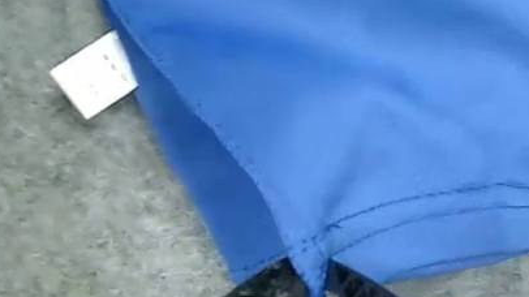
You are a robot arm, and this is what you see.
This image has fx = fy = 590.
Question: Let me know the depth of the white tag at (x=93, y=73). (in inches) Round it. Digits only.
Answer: 6

